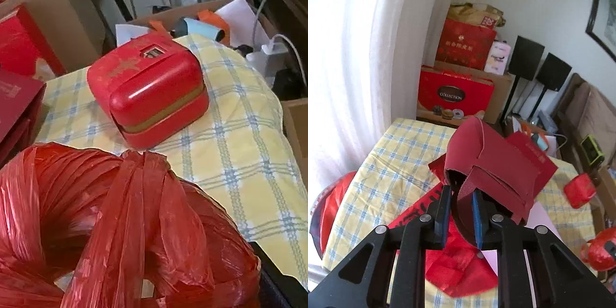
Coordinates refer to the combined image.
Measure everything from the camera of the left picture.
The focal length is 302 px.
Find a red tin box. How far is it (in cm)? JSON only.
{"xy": [150, 88], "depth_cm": 21.1}
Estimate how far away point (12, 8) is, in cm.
64.0
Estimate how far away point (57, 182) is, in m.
0.08
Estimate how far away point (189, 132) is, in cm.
23.9
